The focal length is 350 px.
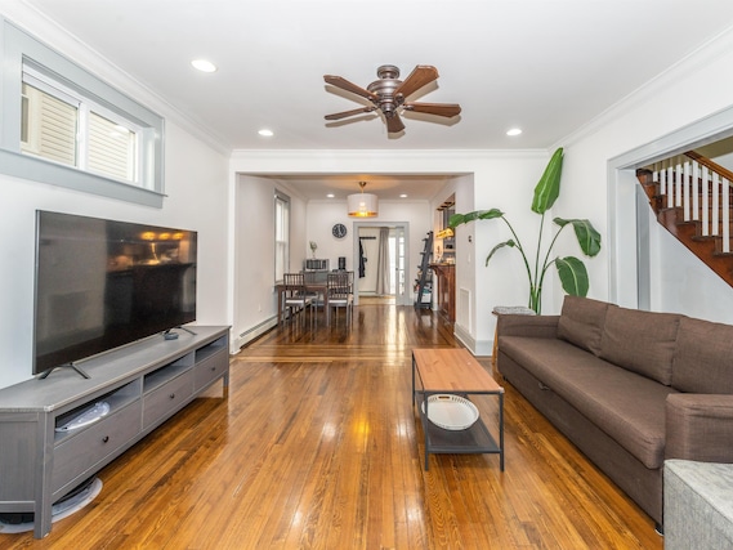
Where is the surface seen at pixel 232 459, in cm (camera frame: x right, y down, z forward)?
(-82, 114, 219)

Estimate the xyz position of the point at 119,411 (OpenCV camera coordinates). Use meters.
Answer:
(-1.38, 0.77, 2.02)

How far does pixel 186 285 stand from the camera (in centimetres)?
309

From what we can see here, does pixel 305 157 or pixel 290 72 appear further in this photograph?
pixel 305 157

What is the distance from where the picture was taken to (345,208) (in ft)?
29.4

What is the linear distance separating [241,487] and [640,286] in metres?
4.33

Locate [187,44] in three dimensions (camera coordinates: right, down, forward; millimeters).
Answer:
(-1171, -1518, 2349)

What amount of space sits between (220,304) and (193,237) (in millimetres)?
1353

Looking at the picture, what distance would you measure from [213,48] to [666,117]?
3361mm

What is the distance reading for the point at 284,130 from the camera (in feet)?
12.5

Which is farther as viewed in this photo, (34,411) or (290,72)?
(290,72)

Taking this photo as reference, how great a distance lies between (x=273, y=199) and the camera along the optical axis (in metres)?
6.27

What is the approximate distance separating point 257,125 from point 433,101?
186 cm

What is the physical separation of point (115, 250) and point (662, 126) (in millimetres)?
4067

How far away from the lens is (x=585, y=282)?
10.9ft

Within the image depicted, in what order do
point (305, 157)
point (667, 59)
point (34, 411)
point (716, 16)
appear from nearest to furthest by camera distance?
point (34, 411) → point (716, 16) → point (667, 59) → point (305, 157)

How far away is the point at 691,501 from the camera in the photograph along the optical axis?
1.17 meters

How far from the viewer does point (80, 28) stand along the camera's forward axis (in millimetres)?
2253

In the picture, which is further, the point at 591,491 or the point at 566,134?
the point at 566,134

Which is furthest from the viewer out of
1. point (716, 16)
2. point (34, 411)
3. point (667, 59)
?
point (667, 59)

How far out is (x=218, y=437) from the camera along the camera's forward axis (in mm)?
2458

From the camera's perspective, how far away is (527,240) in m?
4.39

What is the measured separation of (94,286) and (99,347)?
1.23 ft
